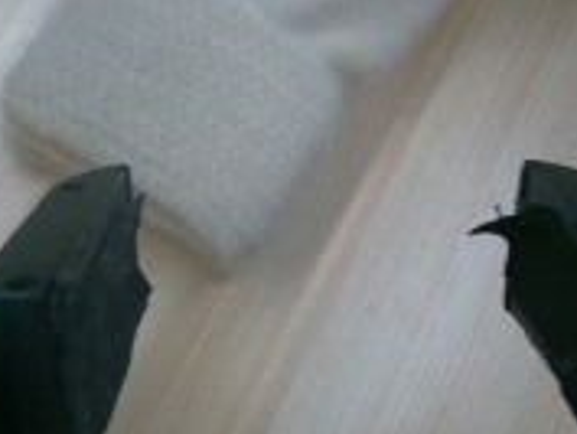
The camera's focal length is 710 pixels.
The distance between the camera and the surface at (555, 31) comes out to 23.3 cm.
The surface at (167, 128) is at a depth of 15.9 cm.
The surface at (242, 279) and the surface at (197, 155) differ in depth, and the closer of them is the surface at (197, 155).
The camera is separated from the surface at (288, 288) by 19.5 cm.
The depth of the surface at (291, 269) exceeds that of the surface at (70, 252) by 11.4 cm.
